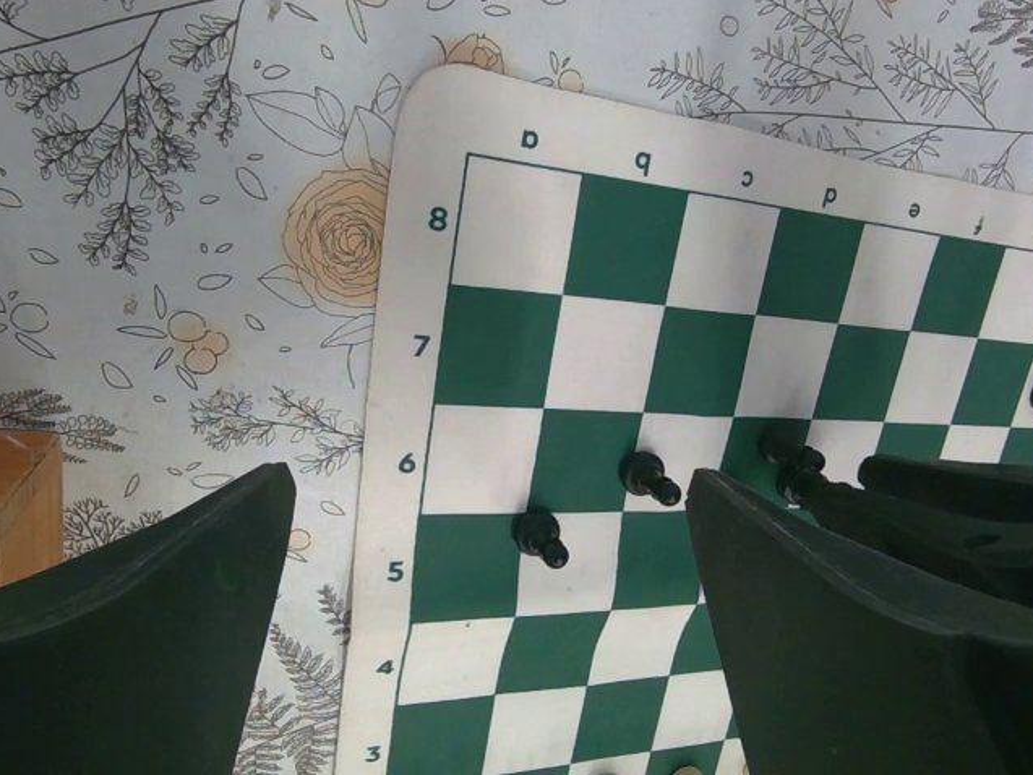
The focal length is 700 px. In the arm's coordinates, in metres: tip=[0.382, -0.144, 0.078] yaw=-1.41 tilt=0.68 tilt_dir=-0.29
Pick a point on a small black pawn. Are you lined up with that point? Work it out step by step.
Small black pawn: pixel (644, 479)
Spot straight below the gripper: (419, 397)
Error right in the picture ~ 0.075 m
Error up in the picture ~ -0.033 m
Picture right, in the arm's axes = (cos(yaw), sin(yaw)) = (cos(-1.41), sin(-1.41)) = (0.160, -0.987)
Picture up, in the arm's axes = (-sin(yaw), cos(yaw)) = (0.987, 0.160)
Move = error right * picture right + error up * picture up = 0.075 * (0.160, -0.987) + (-0.033) * (0.987, 0.160) = (-0.021, -0.079) m
New position = tip + move = (0.382, -0.144) + (-0.021, -0.079) = (0.361, -0.223) m
Length of the move = sqrt((-0.021)**2 + (-0.079)**2) = 0.082 m
Lined up (within 0.02 m)? 0.082 >= 0.02, so no
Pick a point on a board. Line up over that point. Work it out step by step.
Board: pixel (673, 284)
Spot straight below the gripper: (419, 397)
Error right in the picture ~ 0.085 m
Error up in the picture ~ 0.031 m
Picture right, in the arm's axes = (cos(yaw), sin(yaw)) = (cos(-1.41), sin(-1.41)) = (0.160, -0.987)
Picture up, in the arm's axes = (-sin(yaw), cos(yaw)) = (0.987, 0.160)
Move = error right * picture right + error up * picture up = 0.085 * (0.160, -0.987) + 0.031 * (0.987, 0.160) = (0.044, -0.079) m
New position = tip + move = (0.382, -0.144) + (0.044, -0.079) = (0.426, -0.223) m
Length of the move = sqrt(0.044**2 + (-0.079)**2) = 0.090 m
Lined up already (within 0.02 m)? 0.090 >= 0.02, so no
